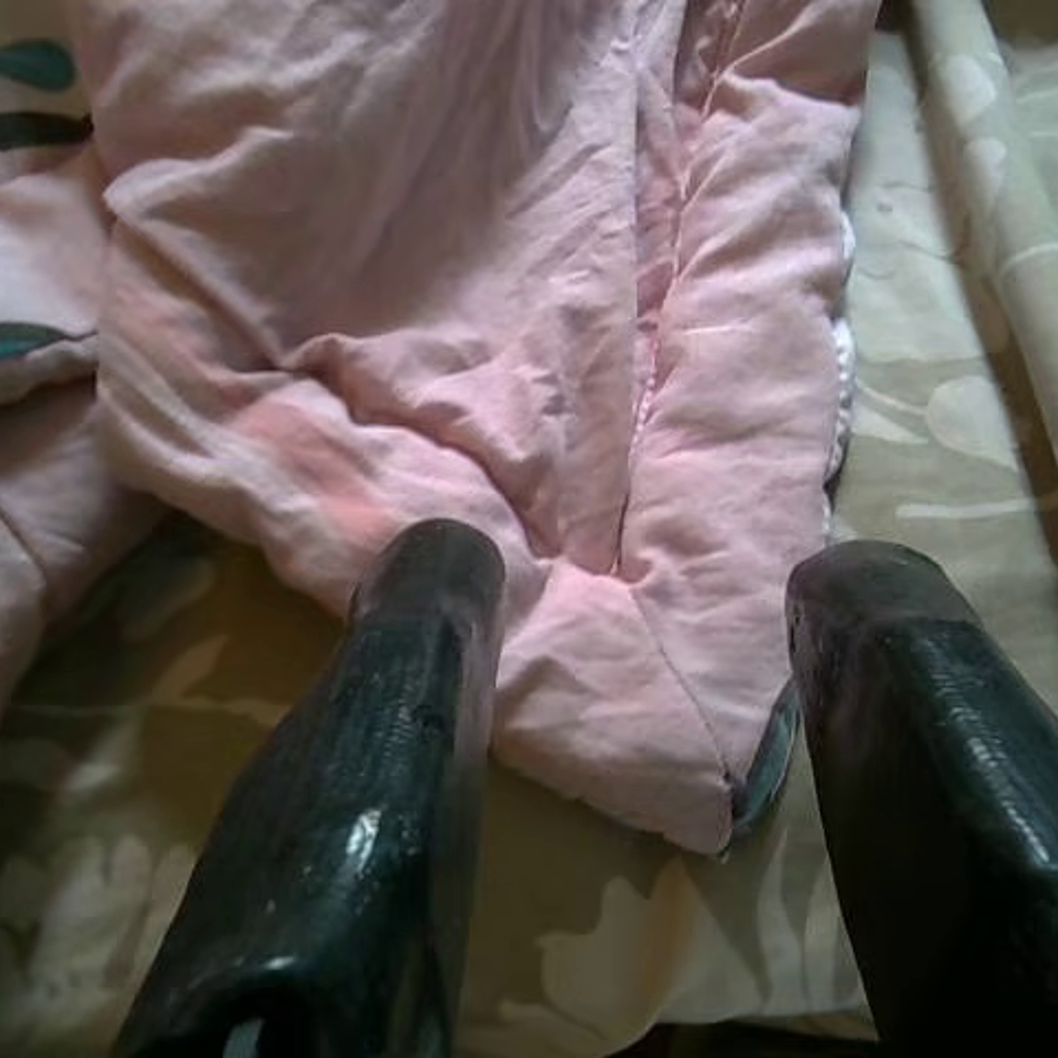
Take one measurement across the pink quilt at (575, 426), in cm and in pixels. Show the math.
Physical span ≈ 17.1 cm
Opposite edges: (104, 426), (840, 426)
Apparent span = 840 − 104 = 736 px
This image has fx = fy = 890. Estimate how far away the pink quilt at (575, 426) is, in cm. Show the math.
Distance from the camera = focal length × physical span ÷ apparent span = 890 × 17.1 ÷ 736 = 20.7 cm
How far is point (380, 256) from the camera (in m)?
0.202
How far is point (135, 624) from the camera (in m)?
0.209
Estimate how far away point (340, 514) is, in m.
0.179
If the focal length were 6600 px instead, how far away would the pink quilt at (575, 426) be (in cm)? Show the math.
Distance from the camera = focal length × physical span ÷ apparent span = 6600 × 17.1 ÷ 736 = 153.3 cm
